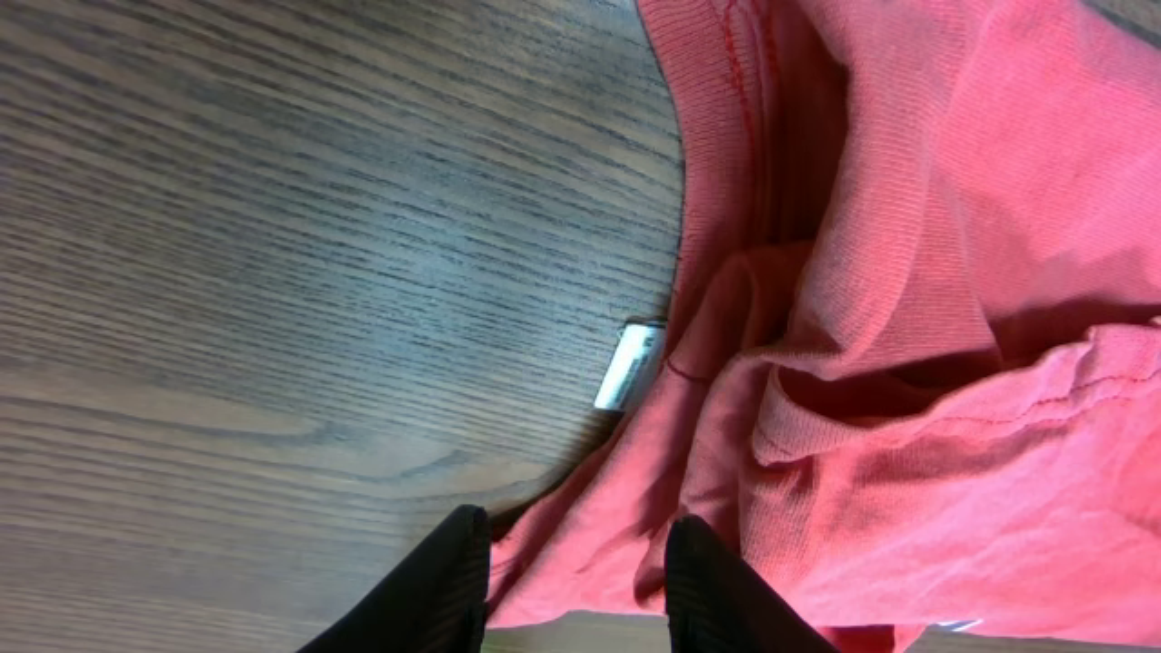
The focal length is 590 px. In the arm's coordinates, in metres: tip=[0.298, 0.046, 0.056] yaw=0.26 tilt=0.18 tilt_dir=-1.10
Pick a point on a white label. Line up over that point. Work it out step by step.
White label: pixel (635, 361)
Going straight down, the gripper lands at: (570, 305)
Offset right in the picture ≈ 0.019 m
Offset up in the picture ≈ -0.019 m
Picture right, in the arm's axes = (cos(yaw), sin(yaw)) = (cos(0.26), sin(0.26)) = (0.966, 0.257)
Picture up, in the arm's axes = (-sin(yaw), cos(yaw)) = (-0.257, 0.966)
Move = offset right × picture right + offset up × picture up = 0.019 × (0.966, 0.257) + (-0.019) × (-0.257, 0.966) = (0.023, -0.013) m
Target = tip + move = (0.298, 0.046) + (0.023, -0.013) = (0.321, 0.033) m
Length of the move = √(0.023² + (-0.013)²) = 0.026 m
Lined up before moving (within 0.02 m)? 0.026 ≥ 0.02, so no
